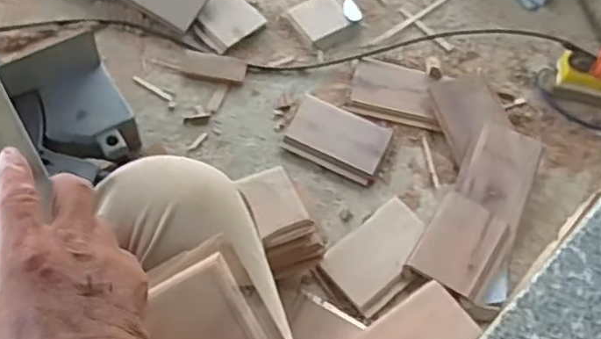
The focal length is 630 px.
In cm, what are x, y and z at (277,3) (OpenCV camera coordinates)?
(-3.9, -26.5, 102.4)

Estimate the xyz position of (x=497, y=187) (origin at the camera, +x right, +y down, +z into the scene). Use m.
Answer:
(0.260, 0.026, 0.865)

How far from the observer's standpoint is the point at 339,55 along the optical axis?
0.983 meters

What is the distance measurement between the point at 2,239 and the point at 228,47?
2.180 feet

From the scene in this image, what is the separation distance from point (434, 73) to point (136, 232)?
665 millimetres

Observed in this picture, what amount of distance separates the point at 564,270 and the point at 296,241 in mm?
296

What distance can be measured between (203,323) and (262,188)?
16.07 inches

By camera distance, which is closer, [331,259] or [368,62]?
[331,259]

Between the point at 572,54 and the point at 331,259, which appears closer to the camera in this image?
the point at 331,259

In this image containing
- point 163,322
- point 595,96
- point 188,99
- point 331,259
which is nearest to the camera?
point 163,322

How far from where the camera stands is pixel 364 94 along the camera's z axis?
94.7 centimetres

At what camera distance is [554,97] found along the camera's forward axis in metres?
1.018

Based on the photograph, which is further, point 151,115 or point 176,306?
point 151,115

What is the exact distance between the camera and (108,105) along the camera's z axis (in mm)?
746

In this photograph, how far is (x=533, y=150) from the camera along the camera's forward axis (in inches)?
35.19

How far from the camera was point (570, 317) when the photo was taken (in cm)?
68.3

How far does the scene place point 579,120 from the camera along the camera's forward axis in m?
0.985

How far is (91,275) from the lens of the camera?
1.075 ft

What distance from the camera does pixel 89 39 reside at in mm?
753

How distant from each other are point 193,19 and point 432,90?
37.7 centimetres

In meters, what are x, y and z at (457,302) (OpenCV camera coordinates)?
(0.187, 0.161, 0.764)

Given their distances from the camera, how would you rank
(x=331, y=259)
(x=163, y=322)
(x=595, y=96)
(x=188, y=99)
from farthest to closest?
(x=595, y=96), (x=188, y=99), (x=331, y=259), (x=163, y=322)

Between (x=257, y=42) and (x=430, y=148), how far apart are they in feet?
1.001
